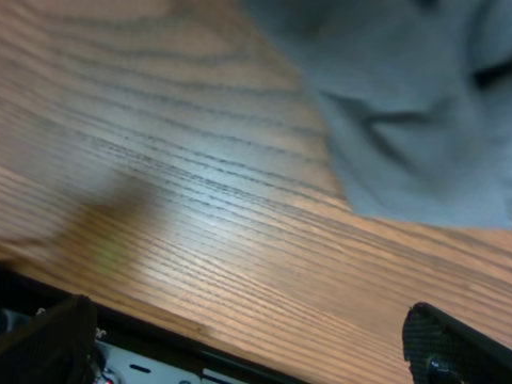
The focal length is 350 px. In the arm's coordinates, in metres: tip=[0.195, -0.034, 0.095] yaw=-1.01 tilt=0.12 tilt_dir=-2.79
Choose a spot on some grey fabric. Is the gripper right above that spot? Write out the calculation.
Grey fabric: pixel (432, 153)
Going straight down, the gripper lands at: (255, 151)
Error right in the picture ≈ 0.091 m
Error up in the picture ≈ 0.001 m
Picture right, in the arm's axes = (cos(yaw), sin(yaw)) = (cos(-1.01), sin(-1.01)) = (0.532, -0.847)
Picture up, in the arm's axes = (-sin(yaw), cos(yaw)) = (0.847, 0.532)
Move = error right · picture right + error up · picture up = 0.091 · (0.532, -0.847) + 0.001 · (0.847, 0.532) = (0.049, -0.077) m
Target = tip + move = (0.195, -0.034) + (0.049, -0.077) = (0.244, -0.111) m
Length of the move = √(0.049² + (-0.077)²) = 0.091 m
Lined up (within 0.02 m)? 0.091 ≥ 0.02, so no
